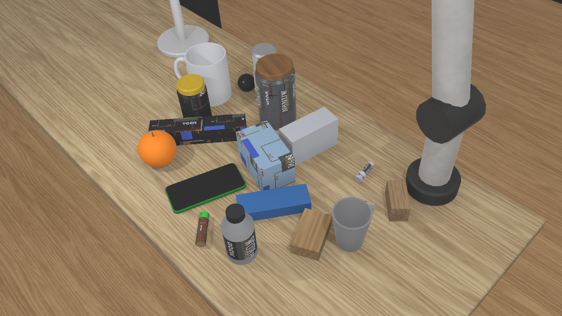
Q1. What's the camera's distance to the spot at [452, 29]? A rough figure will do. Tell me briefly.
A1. I'd say 0.71 m.

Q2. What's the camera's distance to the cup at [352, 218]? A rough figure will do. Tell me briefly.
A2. I'd say 0.88 m.

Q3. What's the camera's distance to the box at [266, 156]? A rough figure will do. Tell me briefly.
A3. I'd say 0.94 m.

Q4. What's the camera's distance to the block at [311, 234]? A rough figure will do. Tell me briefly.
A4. I'd say 0.87 m.

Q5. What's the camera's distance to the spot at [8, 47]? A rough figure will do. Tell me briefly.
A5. I'd say 1.35 m.

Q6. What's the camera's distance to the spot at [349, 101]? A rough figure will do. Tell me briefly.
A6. I'd say 2.58 m.

